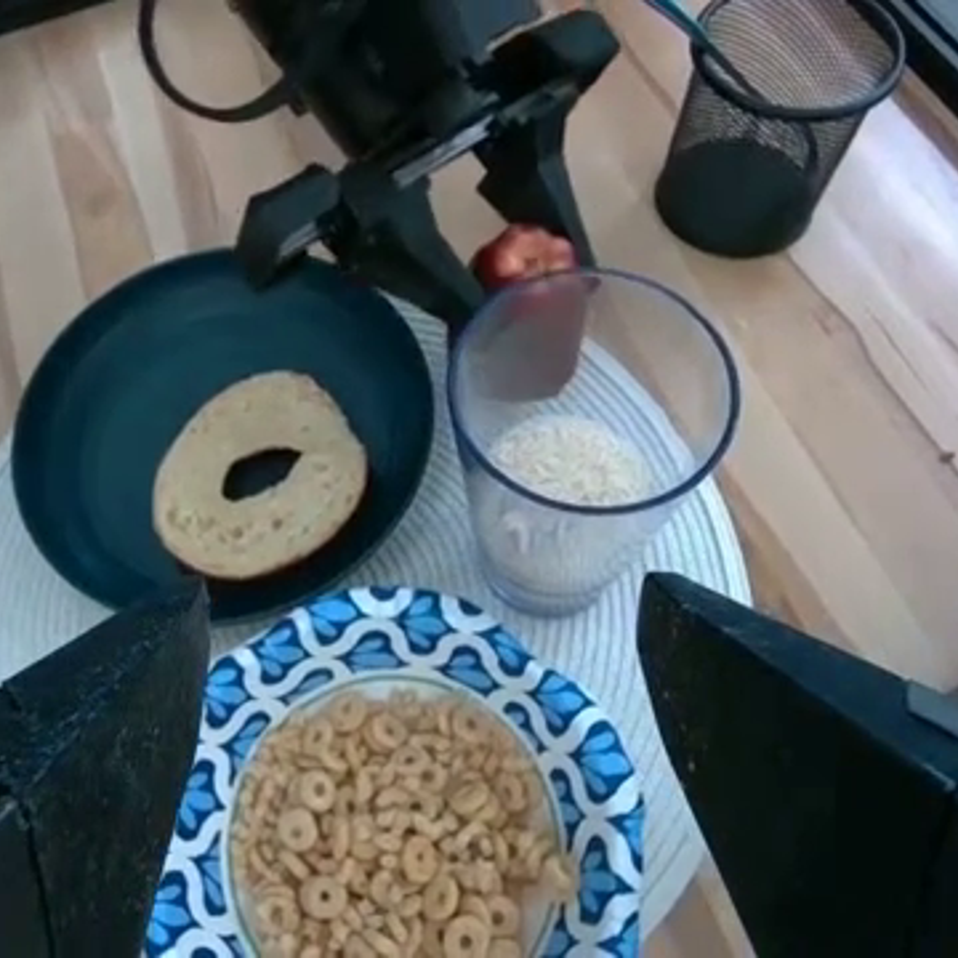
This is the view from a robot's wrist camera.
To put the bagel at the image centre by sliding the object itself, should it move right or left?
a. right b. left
a. right
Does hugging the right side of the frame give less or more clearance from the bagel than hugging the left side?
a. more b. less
a. more
